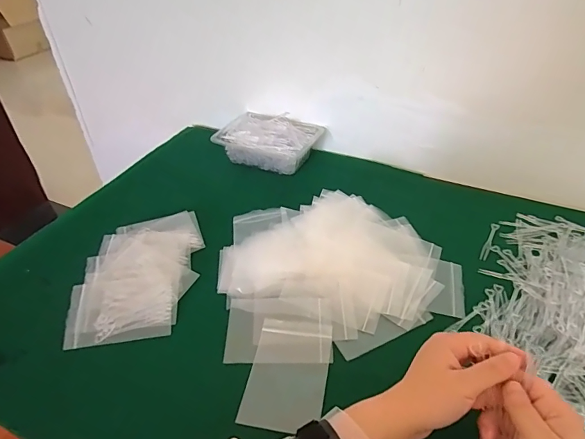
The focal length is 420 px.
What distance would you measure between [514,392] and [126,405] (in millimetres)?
428

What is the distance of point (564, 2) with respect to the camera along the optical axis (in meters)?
0.577

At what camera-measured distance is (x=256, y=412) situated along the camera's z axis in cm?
42.4

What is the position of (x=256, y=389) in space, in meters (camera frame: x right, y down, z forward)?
(-0.037, 0.177, 0.442)

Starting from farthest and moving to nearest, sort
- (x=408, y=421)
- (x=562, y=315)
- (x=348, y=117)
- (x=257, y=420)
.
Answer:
(x=348, y=117) → (x=562, y=315) → (x=257, y=420) → (x=408, y=421)

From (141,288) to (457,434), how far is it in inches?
15.96

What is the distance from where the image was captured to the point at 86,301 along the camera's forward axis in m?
0.518

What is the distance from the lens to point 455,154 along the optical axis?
69.3cm

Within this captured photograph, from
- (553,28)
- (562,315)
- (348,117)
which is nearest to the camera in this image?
(562,315)

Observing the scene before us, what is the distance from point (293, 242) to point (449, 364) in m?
0.271

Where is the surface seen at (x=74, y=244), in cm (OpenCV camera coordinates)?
(-28.8, 3.4, 56.1)

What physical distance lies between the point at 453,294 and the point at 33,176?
208.5 centimetres

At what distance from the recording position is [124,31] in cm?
88.1

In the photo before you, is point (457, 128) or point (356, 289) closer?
point (356, 289)

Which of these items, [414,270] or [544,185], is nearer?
[414,270]

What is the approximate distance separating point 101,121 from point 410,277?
0.804 m

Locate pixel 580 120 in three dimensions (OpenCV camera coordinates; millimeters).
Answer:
(410, -140, 600)

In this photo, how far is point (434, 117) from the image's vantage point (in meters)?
0.688

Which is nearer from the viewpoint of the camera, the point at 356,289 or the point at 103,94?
the point at 356,289

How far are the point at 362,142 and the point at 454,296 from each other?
1.100ft

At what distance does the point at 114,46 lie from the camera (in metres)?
0.897

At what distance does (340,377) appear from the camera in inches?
17.63

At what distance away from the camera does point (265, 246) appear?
0.582 m
